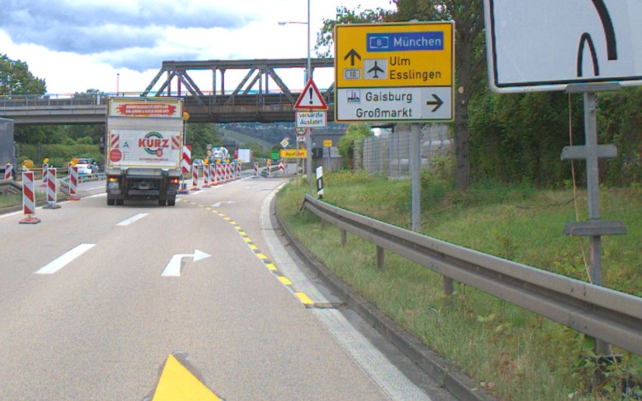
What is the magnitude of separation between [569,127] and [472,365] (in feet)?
82.9

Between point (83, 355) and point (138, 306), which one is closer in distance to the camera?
point (83, 355)

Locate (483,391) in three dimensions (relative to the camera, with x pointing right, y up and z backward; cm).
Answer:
(107, -120, -751)

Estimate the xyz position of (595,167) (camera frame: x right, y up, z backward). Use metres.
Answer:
(7.38, 0.88, -31.06)

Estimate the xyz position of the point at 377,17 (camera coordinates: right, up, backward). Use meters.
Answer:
(1.47, 4.60, -29.57)

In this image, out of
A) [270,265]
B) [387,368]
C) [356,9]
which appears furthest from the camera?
[356,9]

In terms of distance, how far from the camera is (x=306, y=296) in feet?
44.9

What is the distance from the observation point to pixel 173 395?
7.65 meters

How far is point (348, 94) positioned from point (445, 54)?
2157 millimetres

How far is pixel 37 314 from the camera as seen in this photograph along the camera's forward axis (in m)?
11.5

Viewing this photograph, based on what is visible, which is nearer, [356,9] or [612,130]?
[356,9]

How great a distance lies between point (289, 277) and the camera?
15.9m

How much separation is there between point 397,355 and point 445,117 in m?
14.5

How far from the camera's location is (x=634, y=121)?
27118 millimetres

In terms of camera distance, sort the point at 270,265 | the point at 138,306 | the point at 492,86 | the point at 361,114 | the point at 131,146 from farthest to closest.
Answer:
the point at 131,146 → the point at 361,114 → the point at 270,265 → the point at 138,306 → the point at 492,86

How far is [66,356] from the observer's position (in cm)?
917

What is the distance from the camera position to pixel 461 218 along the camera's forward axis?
23.1m

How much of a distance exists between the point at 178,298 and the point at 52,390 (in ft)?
18.1

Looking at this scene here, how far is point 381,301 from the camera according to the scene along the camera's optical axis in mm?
12014

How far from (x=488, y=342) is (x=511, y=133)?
86.5ft

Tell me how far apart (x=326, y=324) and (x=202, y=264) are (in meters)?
6.40

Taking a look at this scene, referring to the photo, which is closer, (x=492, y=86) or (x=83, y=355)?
(x=492, y=86)

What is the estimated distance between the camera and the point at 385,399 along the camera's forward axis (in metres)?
7.78
